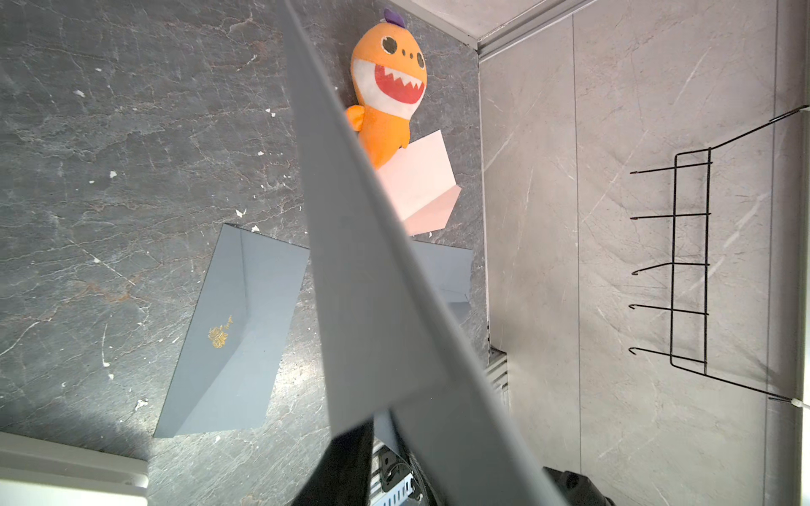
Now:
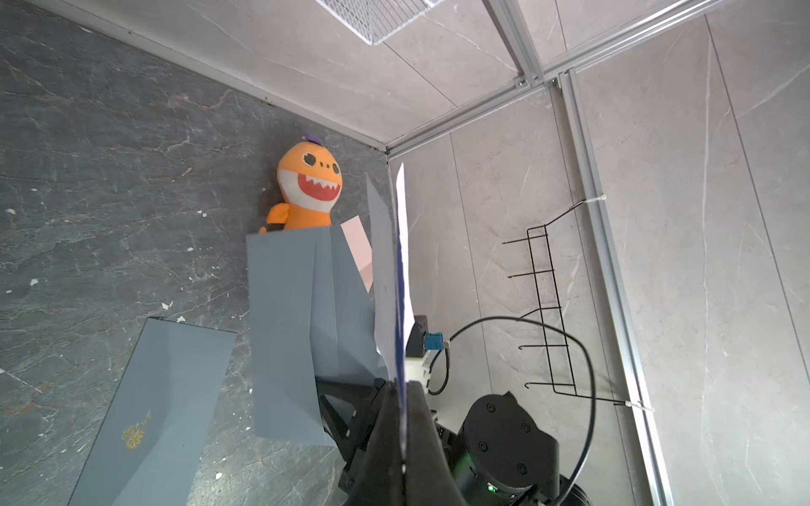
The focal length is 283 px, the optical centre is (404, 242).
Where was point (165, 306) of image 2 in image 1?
[239, 214]
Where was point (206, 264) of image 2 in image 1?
[277, 171]
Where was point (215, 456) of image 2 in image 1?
[293, 364]
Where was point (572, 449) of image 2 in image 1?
[680, 430]
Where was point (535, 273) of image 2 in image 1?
[676, 217]
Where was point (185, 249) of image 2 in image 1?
[255, 153]
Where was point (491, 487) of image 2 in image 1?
moved
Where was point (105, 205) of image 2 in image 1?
[171, 94]
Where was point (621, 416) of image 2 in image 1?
[774, 413]
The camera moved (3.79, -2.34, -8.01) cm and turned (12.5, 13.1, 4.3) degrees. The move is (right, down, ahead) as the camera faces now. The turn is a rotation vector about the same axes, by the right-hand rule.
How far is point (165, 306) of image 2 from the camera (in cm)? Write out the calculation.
In image 1: (239, 214)
Lens distortion: small
Corrected for the turn = (239, 214) rotated by (-12.5, -13.1, -4.3) degrees = (135, 295)
Parallax in x = 135 - 165 = -30 px
Pixels from centre = 135 - 404 = -269 px
Depth = (focal length · move right - pixels from centre · move ahead) / parallax = (283 · 3.79 - (-269) · (-8.01)) / (-30) = (1072.57 - 2154.69) / (-30) = -1082.12 / (-30) = 36.1 cm
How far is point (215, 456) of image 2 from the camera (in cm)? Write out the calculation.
In image 1: (293, 364)
Lens distortion: small, but non-square pixels can throw off triangulation
Depth ≈ 38.1 cm
